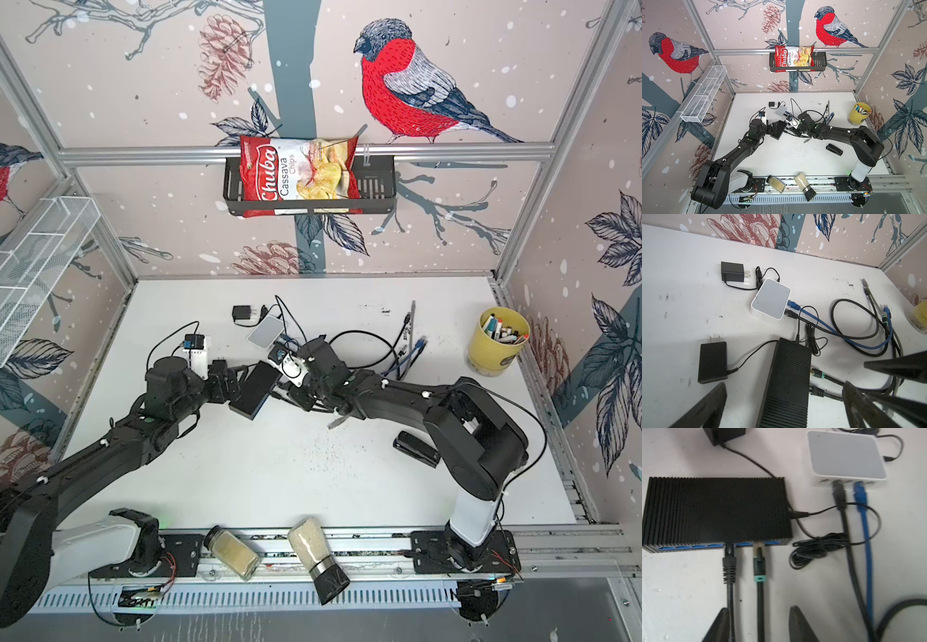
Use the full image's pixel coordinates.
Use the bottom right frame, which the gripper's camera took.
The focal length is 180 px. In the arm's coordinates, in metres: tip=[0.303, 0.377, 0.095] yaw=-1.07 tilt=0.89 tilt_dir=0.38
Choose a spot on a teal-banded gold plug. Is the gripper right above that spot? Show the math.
Teal-banded gold plug: at (759, 565)
Where the gripper would land: (745, 607)
Offset right in the image ≈ 0.012 m
Offset up in the image ≈ 0.034 m
Image right, in the arm's axes = (cos(yaw), sin(yaw)) = (cos(-1.07), sin(-1.07)) = (0.480, -0.877)
Image up, in the arm's axes = (-sin(yaw), cos(yaw)) = (0.877, 0.480)
Move = offset right × image right + offset up × image up = 0.012 × (0.480, -0.877) + 0.034 × (0.877, 0.480) = (0.036, 0.006) m
Goal = tip + move = (0.303, 0.377) + (0.036, 0.006) = (0.339, 0.383) m
Length of the move = √(0.036² + 0.006²) = 0.036 m
Lined up (within 0.02 m)? 0.036 ≥ 0.02, so no
